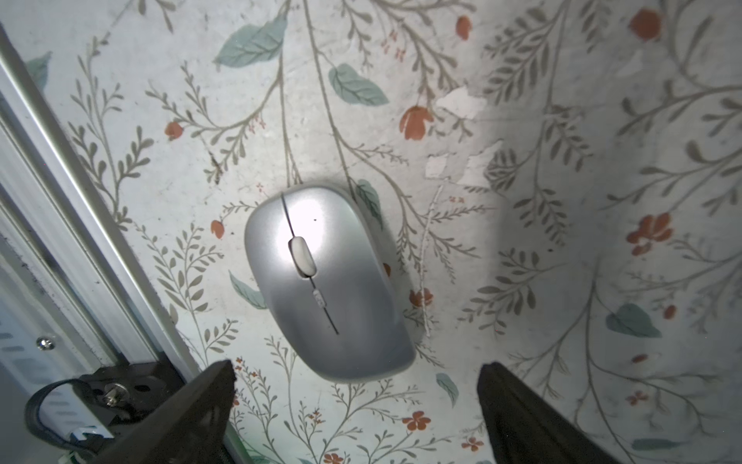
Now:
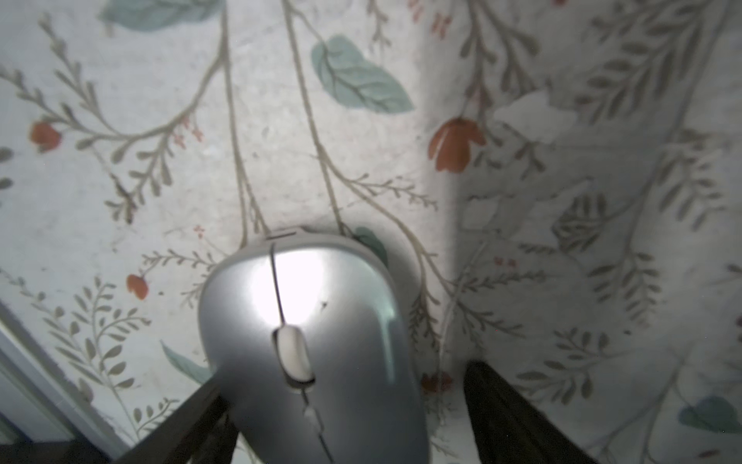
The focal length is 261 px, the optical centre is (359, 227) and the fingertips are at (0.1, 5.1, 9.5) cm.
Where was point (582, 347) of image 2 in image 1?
[520, 263]
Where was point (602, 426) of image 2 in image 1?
[550, 334]
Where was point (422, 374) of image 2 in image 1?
[410, 291]
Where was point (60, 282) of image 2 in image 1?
[168, 227]
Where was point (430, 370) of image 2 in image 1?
[415, 287]
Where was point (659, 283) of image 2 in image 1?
[564, 210]
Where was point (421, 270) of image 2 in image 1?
[402, 208]
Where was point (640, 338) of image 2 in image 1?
[560, 255]
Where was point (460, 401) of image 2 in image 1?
[440, 314]
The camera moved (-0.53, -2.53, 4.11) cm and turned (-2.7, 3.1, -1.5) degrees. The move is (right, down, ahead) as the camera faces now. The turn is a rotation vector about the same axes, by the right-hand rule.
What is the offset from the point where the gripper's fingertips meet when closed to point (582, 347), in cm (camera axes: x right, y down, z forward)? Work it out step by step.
Match in image 1: (520, 263)
Lens distortion: small
With the camera's turn undone = (520, 263) rotated by (2.7, -3.1, 1.5) degrees = (499, 253)
Shift in y = 253 - 347 = -94 px
Pixels from centre = 253 - 227 = 26 px
Depth = (focal length * move down - pixels from centre * move ahead) / shift = (261 * (-2.53) - 26 * 4.11) / (-94) = (-660.33 - 106.86) / (-94) = -767.19 / (-94) = 8.2 cm
Right of the camera ~ 7.0 cm
Down from the camera ~ 3.5 cm
Offset = (right, down, depth) - fingertips = (7.0, 3.5, 8.2) - (0.1, 5.1, 9.5) = (6.9, -1.6, -1.3) cm
Is that point where the fingertips would close? no
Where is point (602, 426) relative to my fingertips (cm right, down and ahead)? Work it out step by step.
Match in image 1: (550, 334)
Lens distortion: small
With the camera's turn undone = (550, 334) rotated by (2.7, -3.1, 1.5) degrees = (523, 321)
Shift in y = 321 - 426 = -105 px
Pixels from centre = 321 - 227 = 94 px
Depth = (focal length * move down - pixels from centre * move ahead) / shift = (261 * (-2.53) - 94 * 4.11) / (-105) = (-660.33 - 386.34) / (-105) = -1046.67 / (-105) = 10.0 cm
Right of the camera ~ 9.4 cm
Down from the camera ~ 7.1 cm
Offset = (right, down, depth) - fingertips = (9.4, 7.1, 10.0) - (0.1, 5.1, 9.5) = (9.3, 2.0, 0.5) cm
Is that point where the fingertips would close? no
